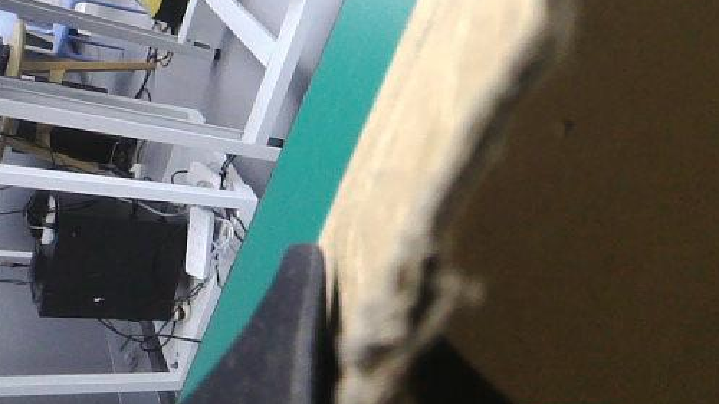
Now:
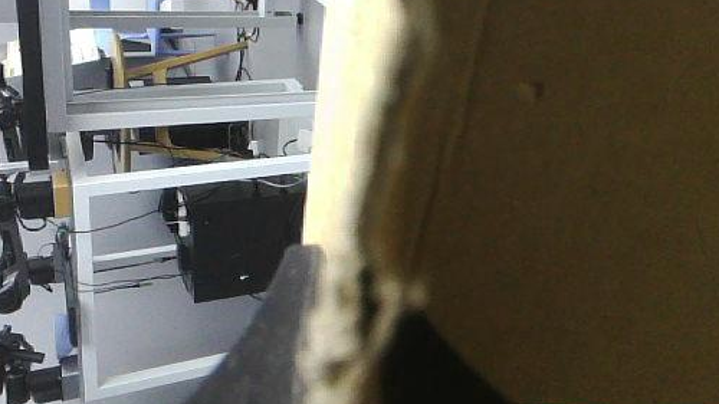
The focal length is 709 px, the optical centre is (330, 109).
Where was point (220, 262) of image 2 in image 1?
[77, 278]
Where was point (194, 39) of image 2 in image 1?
[100, 48]
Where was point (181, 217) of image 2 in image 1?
[48, 224]
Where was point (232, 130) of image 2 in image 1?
[118, 147]
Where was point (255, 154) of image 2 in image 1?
[138, 177]
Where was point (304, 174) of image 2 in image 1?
[187, 205]
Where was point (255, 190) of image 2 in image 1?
[132, 212]
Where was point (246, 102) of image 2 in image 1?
[144, 121]
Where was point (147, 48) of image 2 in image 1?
[47, 45]
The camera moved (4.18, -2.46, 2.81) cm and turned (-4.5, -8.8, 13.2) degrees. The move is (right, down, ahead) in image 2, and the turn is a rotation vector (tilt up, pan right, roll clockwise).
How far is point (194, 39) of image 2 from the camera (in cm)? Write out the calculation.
In image 1: (100, 48)
Lens distortion: small
Without the rotation = (100, 48) rotated by (4.5, 8.8, -13.2) degrees = (200, 36)
Shift in x = 200 - 194 = 6 px, too small to triangulate
Depth ≈ 400.7 cm
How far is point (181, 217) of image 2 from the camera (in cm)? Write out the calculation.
In image 1: (48, 224)
Lens distortion: small
Without the rotation = (48, 224) rotated by (4.5, 8.8, -13.2) degrees = (195, 210)
Shift in x = 195 - 181 = 14 px
Pixels from centre = 195 - 330 = -135 px
Depth = (focal length · move right - pixels from centre · move ahead) / shift = (709 · 4.18 - (-135) · 2.81) / 14 = (2963.62 - (-379.35)) / 14 = 3342.97 / 14 = 238.8 cm
